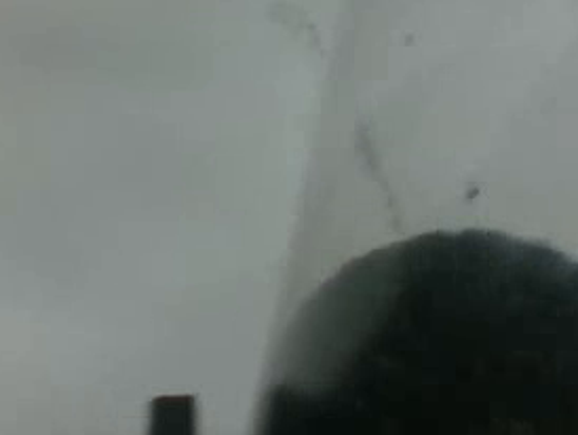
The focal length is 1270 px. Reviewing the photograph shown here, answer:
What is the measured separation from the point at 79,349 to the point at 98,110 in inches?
2.72

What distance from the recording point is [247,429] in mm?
236

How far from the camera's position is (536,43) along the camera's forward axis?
1.079 ft

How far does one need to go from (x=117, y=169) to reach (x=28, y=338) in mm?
50

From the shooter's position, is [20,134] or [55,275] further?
[20,134]

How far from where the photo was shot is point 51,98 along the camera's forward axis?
29.2 centimetres

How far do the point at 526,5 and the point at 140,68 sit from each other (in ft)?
0.349

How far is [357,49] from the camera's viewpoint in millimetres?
318

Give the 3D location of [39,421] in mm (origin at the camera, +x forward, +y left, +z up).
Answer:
(231, 46, -37)

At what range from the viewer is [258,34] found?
318 millimetres

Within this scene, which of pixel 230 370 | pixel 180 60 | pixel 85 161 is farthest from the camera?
pixel 180 60

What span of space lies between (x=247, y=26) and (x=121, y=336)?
0.104 m

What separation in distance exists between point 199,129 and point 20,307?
65mm

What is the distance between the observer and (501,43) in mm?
327

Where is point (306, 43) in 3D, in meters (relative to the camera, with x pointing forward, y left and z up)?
(0.317, -0.004, 0.043)

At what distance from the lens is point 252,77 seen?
0.306 m

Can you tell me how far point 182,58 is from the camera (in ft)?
1.009

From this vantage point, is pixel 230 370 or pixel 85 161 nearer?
pixel 230 370

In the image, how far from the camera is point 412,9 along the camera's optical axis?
1.090 ft

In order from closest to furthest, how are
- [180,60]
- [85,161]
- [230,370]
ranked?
1. [230,370]
2. [85,161]
3. [180,60]

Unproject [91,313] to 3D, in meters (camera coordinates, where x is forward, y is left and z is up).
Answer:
(0.250, 0.039, -0.019)

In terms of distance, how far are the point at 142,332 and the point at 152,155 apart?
5.0 cm
